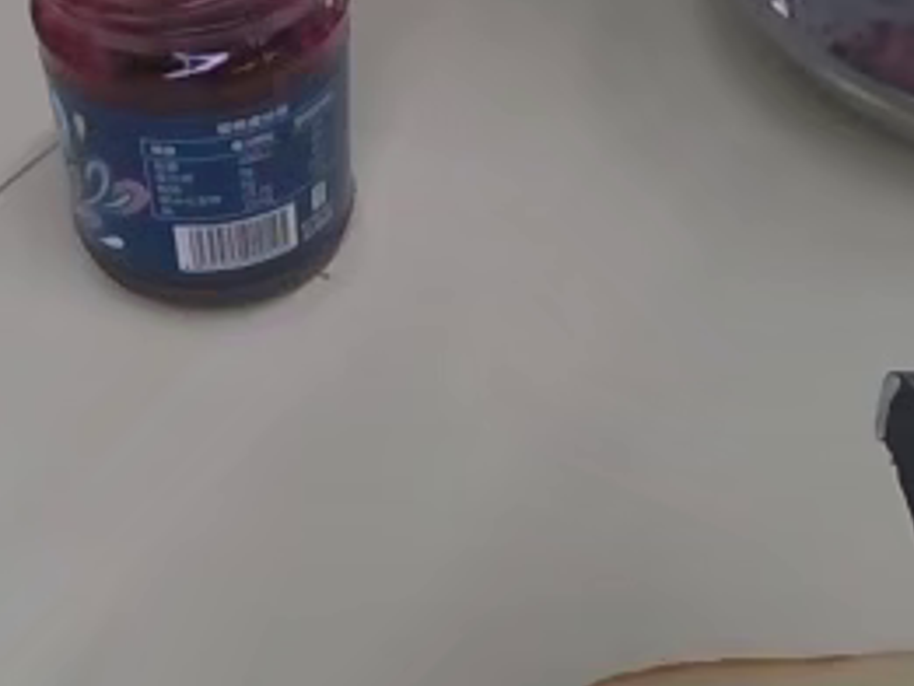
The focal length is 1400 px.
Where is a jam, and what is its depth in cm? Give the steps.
Pixel: (197, 68)
Edge pixels: (47, 73), (345, 64)
Span in pixels = sqrt((345 - 47)^2 + (73 - 64)^2) = 298 px
Actual span: about 5.2 cm
Distance = focal length * actual span / span in pixels = 1400 * 5.2 / 298 = 24.4 cm
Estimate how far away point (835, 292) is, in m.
0.27
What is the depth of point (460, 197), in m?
0.30
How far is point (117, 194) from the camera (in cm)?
25.6
